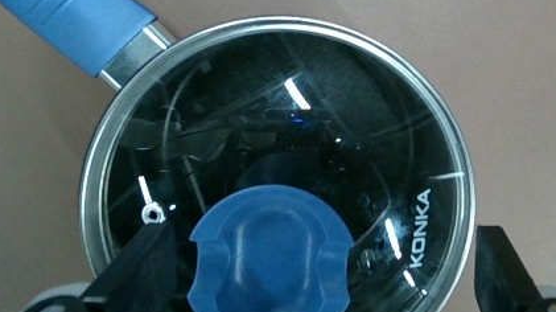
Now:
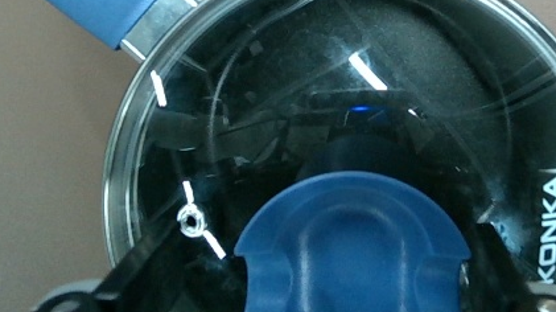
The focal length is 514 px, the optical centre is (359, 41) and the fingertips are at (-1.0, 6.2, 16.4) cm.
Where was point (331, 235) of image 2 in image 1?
[259, 228]
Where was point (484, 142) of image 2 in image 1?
[382, 157]
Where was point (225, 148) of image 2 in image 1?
[179, 149]
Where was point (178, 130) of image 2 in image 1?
[136, 132]
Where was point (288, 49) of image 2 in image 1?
[236, 71]
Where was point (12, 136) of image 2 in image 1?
out of view
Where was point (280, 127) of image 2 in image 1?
[228, 134]
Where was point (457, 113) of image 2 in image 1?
[366, 130]
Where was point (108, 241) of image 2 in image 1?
[87, 227]
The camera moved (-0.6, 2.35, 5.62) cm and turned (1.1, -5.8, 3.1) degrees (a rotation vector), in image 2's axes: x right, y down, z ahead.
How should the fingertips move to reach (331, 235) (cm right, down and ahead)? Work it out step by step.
Match in image 1: (259, 228)
Lens distortion: small
Without the rotation = (259, 228) rotated by (-1.1, 5.8, -3.1) degrees = (322, 240)
Shift in x = 322 − 331 = -9 px, too small to triangulate
Depth ≈ 13.1 cm
Right of the camera = (x − centre x) × depth ÷ focal length = (331 − 359) × 13.1 ÷ 514 = -0.7 cm
Down from the camera = (y − centre y) × depth ÷ focal length = (235 − 41) × 13.1 ÷ 514 = 4.9 cm
Offset = (right, down, depth) − fingertips = (-0.7, 4.9, 13.1) − (-1.0, 6.2, 16.4) = (0.3, -1.3, -3.3) cm
Would closing now pinch that exact spot? maybe
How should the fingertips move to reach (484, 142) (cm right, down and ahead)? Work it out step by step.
Match in image 1: (382, 157)
Lens distortion: small
Without the rotation = (382, 157) rotated by (-1.1, 5.8, -3.1) degrees = (441, 166)
Shift in x = 441 − 484 = -43 px
Pixels from centre = 441 − 359 = 82 px
Depth = (focal length × move right − pixels from centre × move ahead) ÷ shift = (514 × (-0.6) − 82 × 5.62) ÷ (-43) = (-308.4 − 460.84) ÷ (-43) = -769.24 ÷ (-43) = 17.9 cm
Right of the camera = (x − centre x) × depth ÷ focal length = (484 − 359) × 17.9 ÷ 514 = 4.4 cm
Down from the camera = (y − centre y) × depth ÷ focal length = (142 − 41) × 17.9 ÷ 514 = 3.5 cm
Offset = (right, down, depth) − fingertips = (4.4, 3.5, 17.9) − (-1.0, 6.2, 16.4) = (5.4, -2.7, 1.5) cm
Would closing now pinch that exact spot? no
